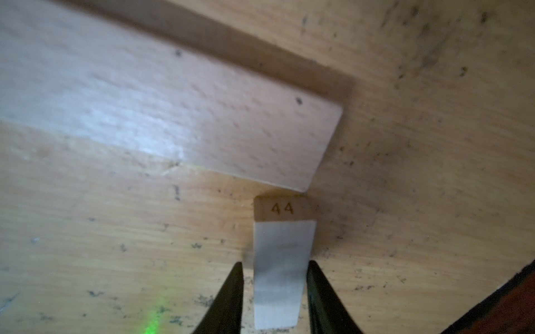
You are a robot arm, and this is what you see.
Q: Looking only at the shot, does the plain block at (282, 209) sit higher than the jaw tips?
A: yes
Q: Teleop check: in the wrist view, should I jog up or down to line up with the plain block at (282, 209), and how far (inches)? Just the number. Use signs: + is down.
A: -1.6
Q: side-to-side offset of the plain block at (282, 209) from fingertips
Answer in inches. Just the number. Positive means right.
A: 0.2
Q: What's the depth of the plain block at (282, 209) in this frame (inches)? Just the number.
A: 2.9
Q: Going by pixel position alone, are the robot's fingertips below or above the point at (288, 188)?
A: below
